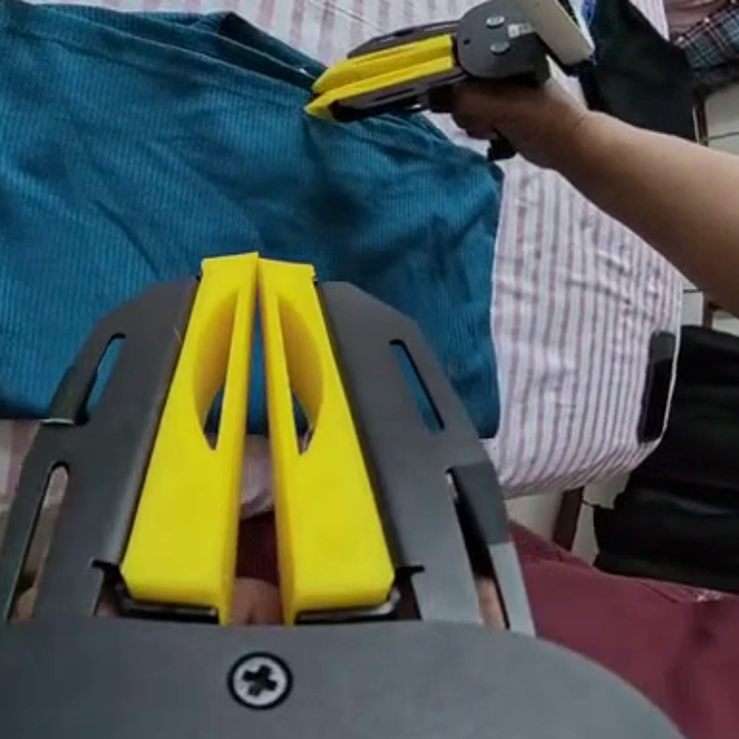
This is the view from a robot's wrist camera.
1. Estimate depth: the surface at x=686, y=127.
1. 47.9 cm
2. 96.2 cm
2
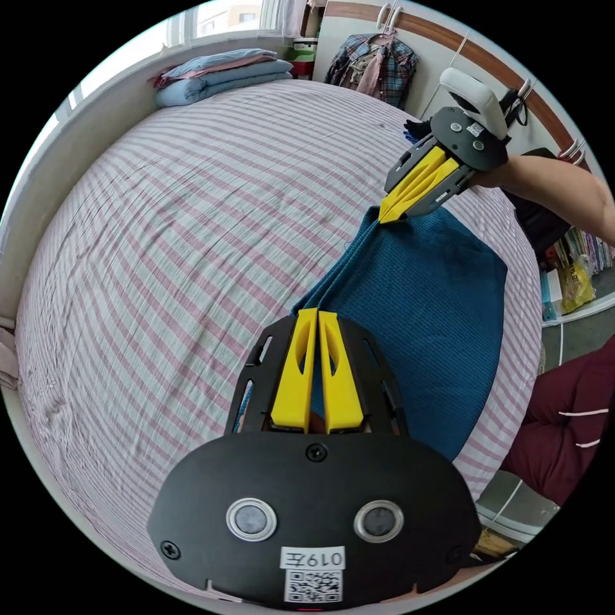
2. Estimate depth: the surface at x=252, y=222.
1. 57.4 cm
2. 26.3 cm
2
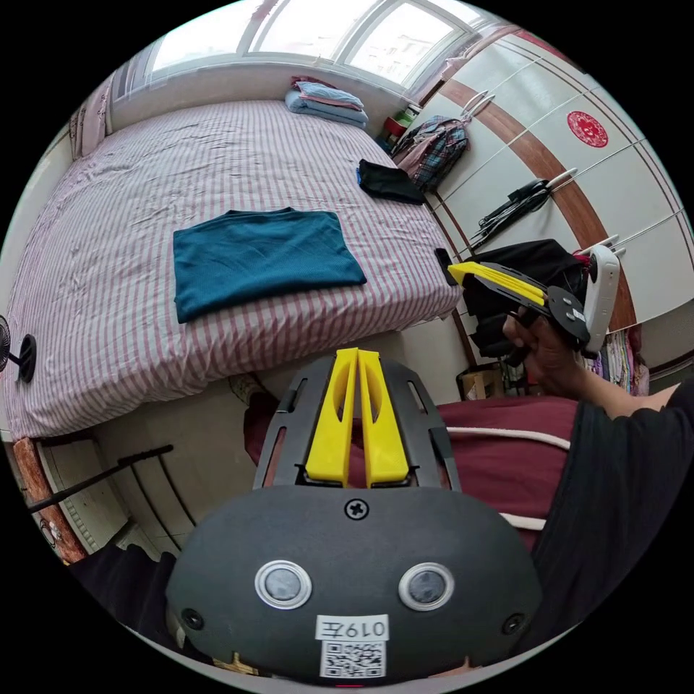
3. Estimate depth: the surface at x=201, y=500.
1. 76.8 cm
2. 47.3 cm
1
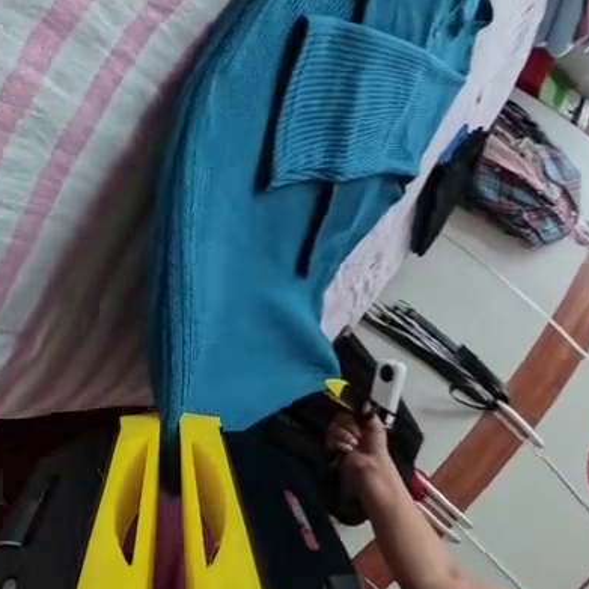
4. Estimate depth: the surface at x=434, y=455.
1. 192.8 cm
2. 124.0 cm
1
